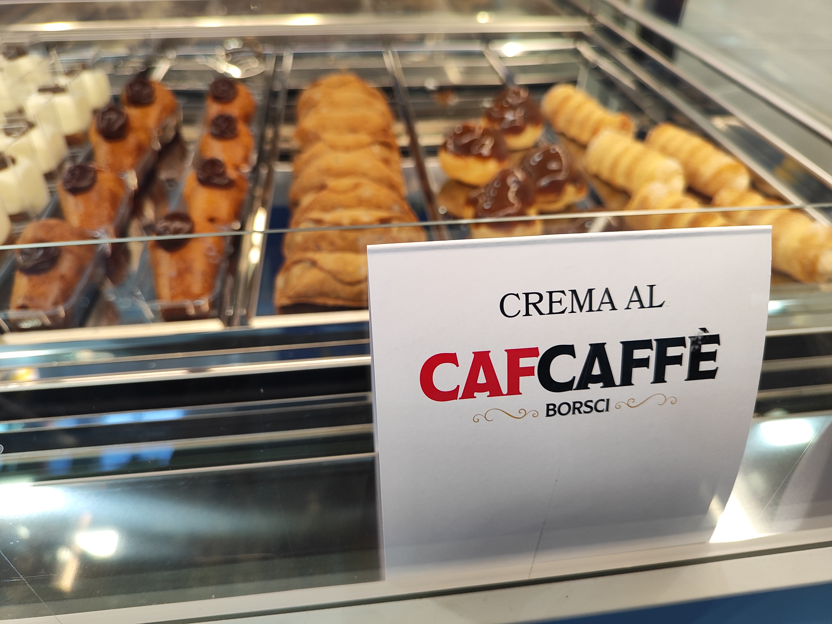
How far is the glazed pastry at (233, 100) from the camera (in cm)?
53.2
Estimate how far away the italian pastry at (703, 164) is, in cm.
47.1
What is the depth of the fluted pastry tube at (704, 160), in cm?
47.1
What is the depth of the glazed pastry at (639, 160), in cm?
40.1
